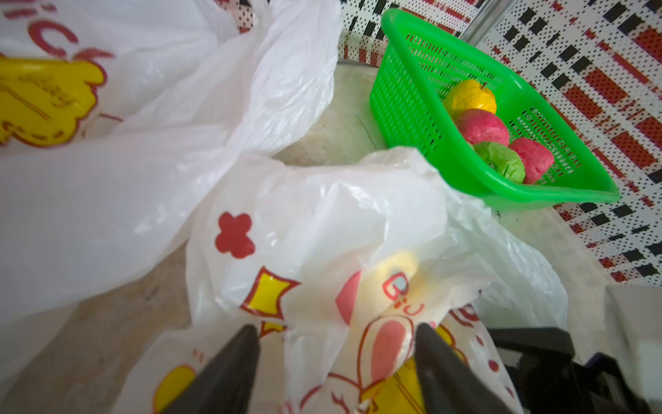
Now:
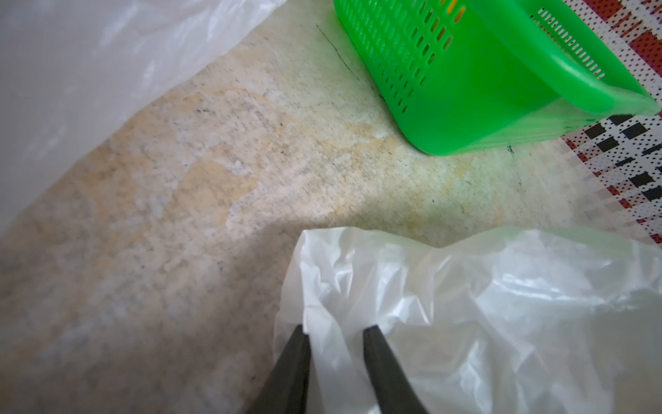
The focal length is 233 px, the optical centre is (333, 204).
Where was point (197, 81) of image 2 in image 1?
[286, 153]
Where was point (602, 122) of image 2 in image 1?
[594, 199]
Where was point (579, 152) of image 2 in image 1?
[575, 223]
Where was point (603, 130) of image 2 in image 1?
[595, 207]
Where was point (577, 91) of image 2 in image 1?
[502, 189]
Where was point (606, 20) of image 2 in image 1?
[591, 118]
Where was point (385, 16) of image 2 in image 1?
[402, 120]
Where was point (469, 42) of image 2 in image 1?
[446, 151]
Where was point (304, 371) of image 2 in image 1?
on the gripper
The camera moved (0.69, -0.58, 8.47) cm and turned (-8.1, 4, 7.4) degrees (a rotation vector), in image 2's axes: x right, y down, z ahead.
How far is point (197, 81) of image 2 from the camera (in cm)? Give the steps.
Match in image 1: (286, 153)
Lens distortion: small, but non-square pixels can throw off triangulation
Depth by eye ≈ 12.9 cm
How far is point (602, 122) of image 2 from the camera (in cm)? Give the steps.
Match in image 1: (594, 199)
Lens distortion: small
With the camera's turn undone = (594, 199) rotated by (8.1, -4, -7.4) degrees = (560, 136)
Parallax in x = 560 - 602 = -42 px
Pixels from centre = 560 - 333 = 227 px
Depth = (focal length * move right - pixels from centre * move ahead) / parallax = (233 * 0.69 - 227 * 8.47) / (-42) = (160.77 - 1922.69) / (-42) = -1761.92 / (-42) = 42.0 cm
